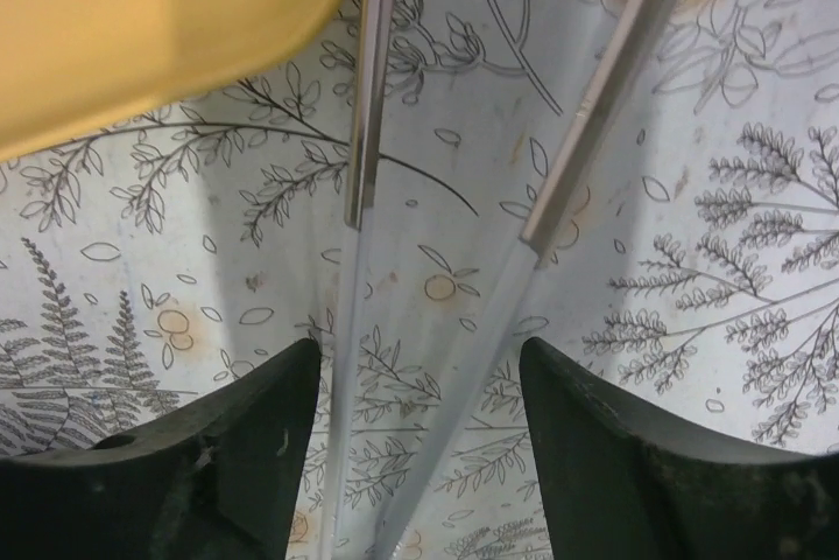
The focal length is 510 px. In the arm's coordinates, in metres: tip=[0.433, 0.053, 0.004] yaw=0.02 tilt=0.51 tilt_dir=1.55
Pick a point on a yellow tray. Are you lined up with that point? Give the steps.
Yellow tray: at (44, 69)
Going straight down, the gripper lands at: (419, 344)
Gap right in the picture ≈ -0.088 m
Gap up in the picture ≈ 0.077 m
Picture right, in the arm's axes = (cos(yaw), sin(yaw)) = (cos(0.02), sin(0.02)) = (1.000, 0.020)
Picture up, in the arm's axes = (-sin(yaw), cos(yaw)) = (-0.020, 1.000)
Move = gap right * picture right + gap up * picture up = -0.088 * (1.000, 0.020) + 0.077 * (-0.020, 1.000) = (-0.090, 0.075) m
Goal = tip + move = (0.433, 0.053) + (-0.090, 0.075) = (0.343, 0.128) m
Distance to move = sqrt((-0.090)^2 + 0.075^2) = 0.117 m
Lined up (within 0.02 m)? 0.117 >= 0.02, so no
